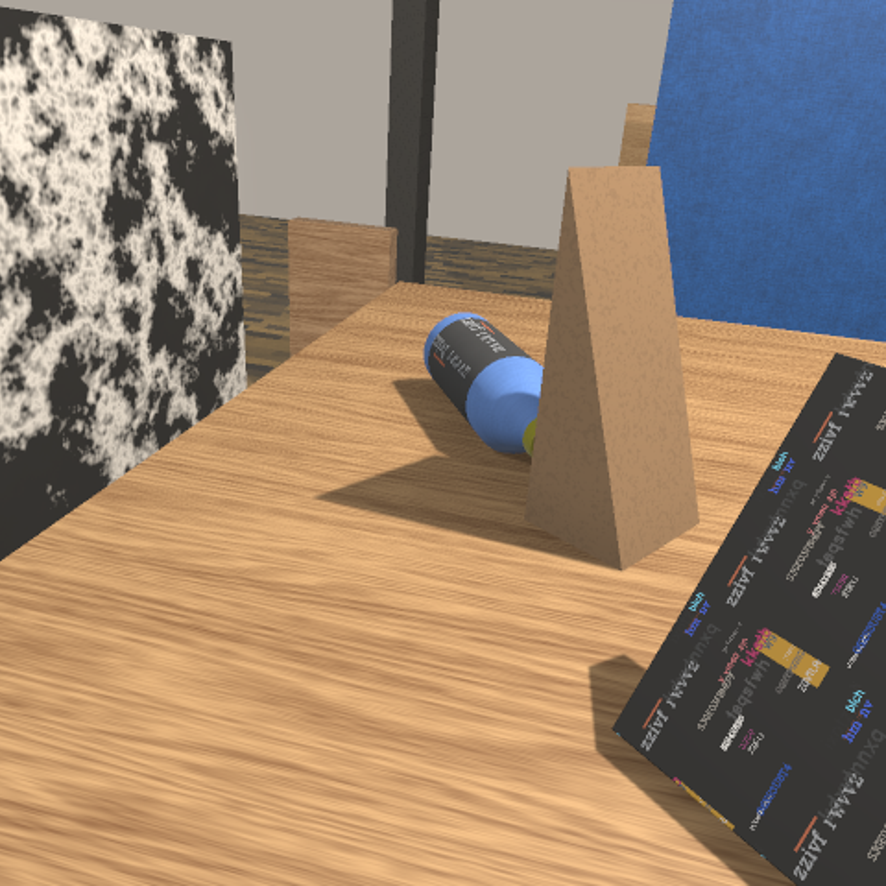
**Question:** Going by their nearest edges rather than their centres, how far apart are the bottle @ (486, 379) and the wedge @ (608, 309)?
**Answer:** 0.007m

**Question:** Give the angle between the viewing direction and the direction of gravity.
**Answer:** 65 deg

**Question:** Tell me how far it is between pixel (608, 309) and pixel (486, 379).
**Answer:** 0.129m

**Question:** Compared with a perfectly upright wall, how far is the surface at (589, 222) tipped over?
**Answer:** 19 deg

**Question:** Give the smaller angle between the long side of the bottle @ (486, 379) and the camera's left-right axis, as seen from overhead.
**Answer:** 73 deg

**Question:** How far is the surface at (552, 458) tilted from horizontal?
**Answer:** 90 deg

